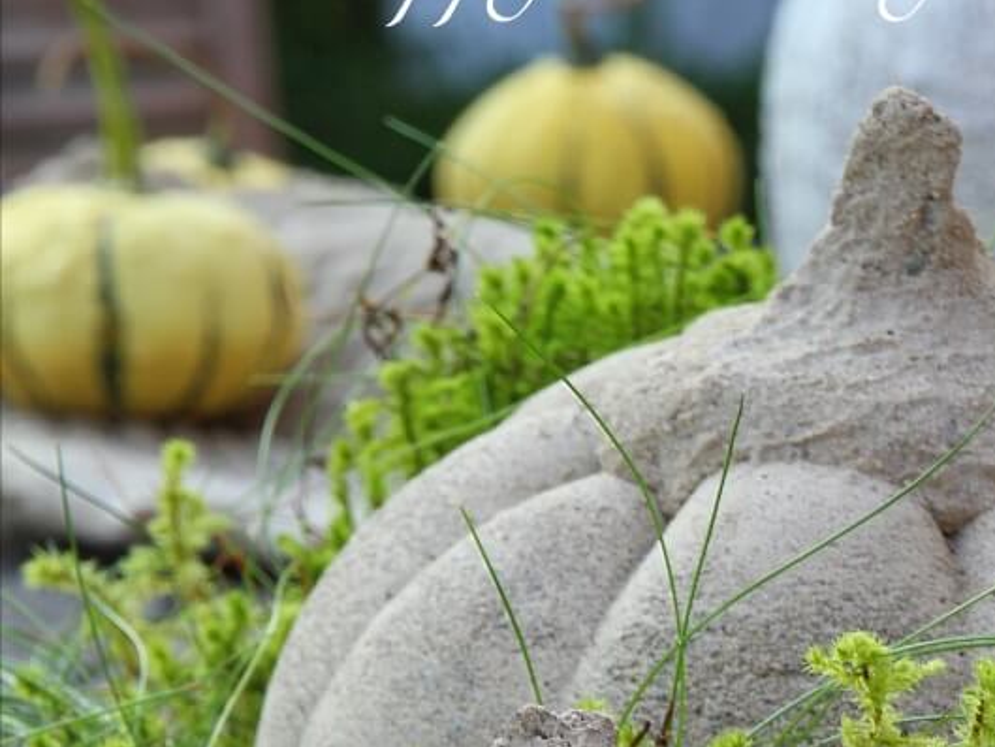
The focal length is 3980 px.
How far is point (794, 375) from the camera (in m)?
0.599
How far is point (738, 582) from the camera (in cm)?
58.0
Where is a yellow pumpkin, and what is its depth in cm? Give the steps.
Location: (589, 145)
Endpoints: (444, 140), (736, 145)
Span in the image = sqrt((736 - 444)**2 + (145 - 140)**2) = 292 px
Real span ~ 10.1 cm
Distance from the camera = focal length * real span / span in the image = 3980 * 10.1 / 292 = 137.7 cm
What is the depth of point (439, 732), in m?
0.595
